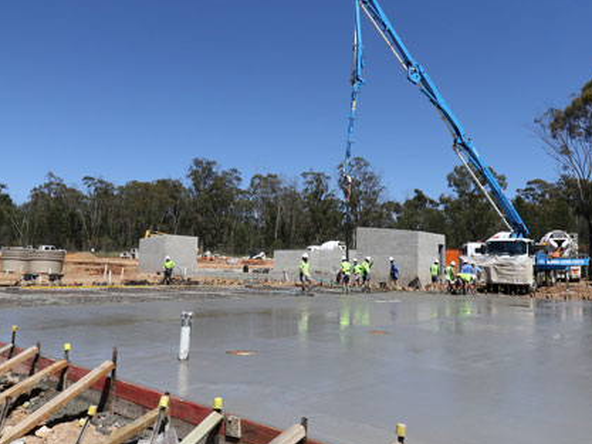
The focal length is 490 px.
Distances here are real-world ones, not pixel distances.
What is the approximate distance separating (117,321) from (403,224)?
6382 centimetres

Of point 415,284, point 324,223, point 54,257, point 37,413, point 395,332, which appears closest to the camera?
point 37,413

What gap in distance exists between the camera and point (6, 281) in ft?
78.4

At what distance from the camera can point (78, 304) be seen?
1325 cm

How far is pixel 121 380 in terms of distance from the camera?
4989mm

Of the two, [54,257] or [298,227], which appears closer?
[54,257]

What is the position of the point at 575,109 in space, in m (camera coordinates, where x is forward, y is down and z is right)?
(37.17, -8.32, 20.88)

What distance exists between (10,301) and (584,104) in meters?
38.7

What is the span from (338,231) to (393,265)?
1853 inches

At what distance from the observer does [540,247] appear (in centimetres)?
2746

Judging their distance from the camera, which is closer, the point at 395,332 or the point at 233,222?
the point at 395,332

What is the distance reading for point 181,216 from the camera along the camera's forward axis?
7709 cm

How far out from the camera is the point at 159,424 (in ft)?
12.3

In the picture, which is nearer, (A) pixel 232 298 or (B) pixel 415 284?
(A) pixel 232 298

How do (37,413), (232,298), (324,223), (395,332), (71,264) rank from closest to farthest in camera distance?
(37,413)
(395,332)
(232,298)
(71,264)
(324,223)

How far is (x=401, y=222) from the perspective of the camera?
72.0m

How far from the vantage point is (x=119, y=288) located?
19.5 metres

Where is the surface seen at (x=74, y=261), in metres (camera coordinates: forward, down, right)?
(41.81, 3.43, -18.79)

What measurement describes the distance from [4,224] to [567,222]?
81852 millimetres

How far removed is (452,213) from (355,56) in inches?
1644

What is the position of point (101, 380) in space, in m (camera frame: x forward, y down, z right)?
(5.03, 1.65, -2.01)

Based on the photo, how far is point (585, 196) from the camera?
38.8 meters

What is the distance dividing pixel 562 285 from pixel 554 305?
429 inches
